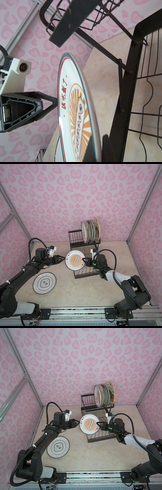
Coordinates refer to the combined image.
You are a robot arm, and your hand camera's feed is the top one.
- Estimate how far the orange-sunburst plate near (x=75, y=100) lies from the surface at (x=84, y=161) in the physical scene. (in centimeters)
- Roughly 10 cm.
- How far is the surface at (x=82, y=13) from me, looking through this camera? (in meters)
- Close to 0.10 m.
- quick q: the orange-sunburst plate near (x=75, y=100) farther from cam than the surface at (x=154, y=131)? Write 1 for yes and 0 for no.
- 0
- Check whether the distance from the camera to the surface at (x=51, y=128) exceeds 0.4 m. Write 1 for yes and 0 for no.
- 1
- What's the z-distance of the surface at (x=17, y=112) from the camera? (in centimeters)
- It's about 24 cm away.
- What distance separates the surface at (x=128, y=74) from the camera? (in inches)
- Around 10 in.
